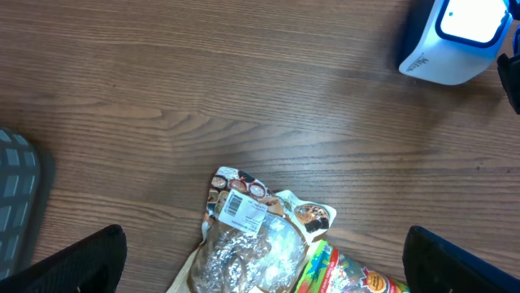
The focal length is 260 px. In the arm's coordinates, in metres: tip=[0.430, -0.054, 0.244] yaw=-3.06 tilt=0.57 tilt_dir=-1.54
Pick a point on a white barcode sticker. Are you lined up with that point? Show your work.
White barcode sticker: at (242, 214)
Spot straight below the gripper: (254, 196)
Error right in the picture ≈ -0.014 m
Error up in the picture ≈ -0.021 m
Picture right, in the arm's axes = (cos(yaw), sin(yaw)) = (cos(-3.06), sin(-3.06)) = (-0.997, -0.082)
Picture up, in the arm's axes = (-sin(yaw), cos(yaw)) = (0.082, -0.997)
Move = error right · picture right + error up · picture up = -0.014 · (-0.997, -0.082) + (-0.021) · (0.082, -0.997) = (0.012, 0.022) m
Goal = tip + move = (0.430, -0.054) + (0.012, 0.022) = (0.442, -0.032) m
Distance to move = √(0.012² + 0.022²) = 0.025 m
Lined up (within 0.02 m)? 0.025 ≥ 0.02, so no
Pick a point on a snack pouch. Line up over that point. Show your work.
Snack pouch: at (264, 227)
Spot straight below the gripper: (254, 196)
Error right in the picture ≈ 0.012 m
Error up in the picture ≈ -0.035 m
Picture right, in the arm's axes = (cos(yaw), sin(yaw)) = (cos(-3.06), sin(-3.06)) = (-0.997, -0.082)
Picture up, in the arm's axes = (-sin(yaw), cos(yaw)) = (0.082, -0.997)
Move = error right · picture right + error up · picture up = 0.012 · (-0.997, -0.082) + (-0.035) · (0.082, -0.997) = (-0.015, 0.034) m
Goal = tip + move = (0.430, -0.054) + (-0.015, 0.034) = (0.415, -0.020) m
Distance to move = √((-0.015)² + 0.034²) = 0.037 m
Lined up before moving (within 0.02 m)? 0.037 ≥ 0.02, so no
